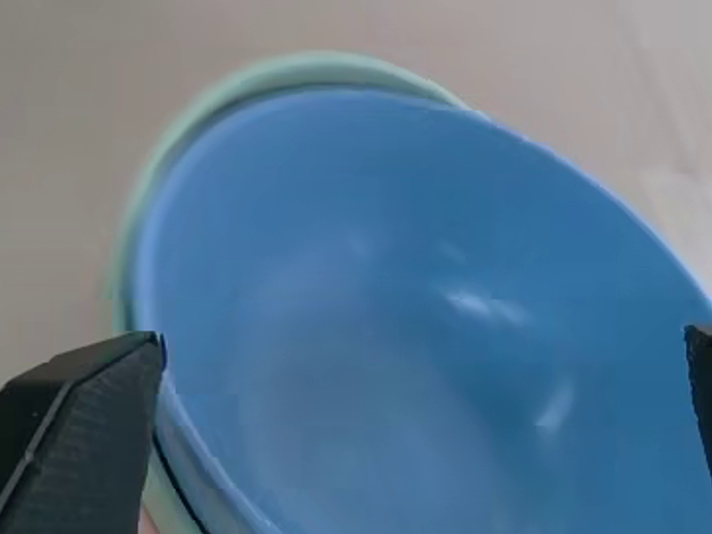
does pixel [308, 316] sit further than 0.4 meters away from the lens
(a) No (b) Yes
a
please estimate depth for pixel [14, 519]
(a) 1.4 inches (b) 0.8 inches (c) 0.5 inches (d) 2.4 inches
d
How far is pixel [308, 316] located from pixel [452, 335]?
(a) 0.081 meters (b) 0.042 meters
b
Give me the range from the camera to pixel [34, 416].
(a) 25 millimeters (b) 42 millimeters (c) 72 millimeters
c
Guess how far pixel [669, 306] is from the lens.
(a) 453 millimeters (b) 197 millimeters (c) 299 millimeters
b
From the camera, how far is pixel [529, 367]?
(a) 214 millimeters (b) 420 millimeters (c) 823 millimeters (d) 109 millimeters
a
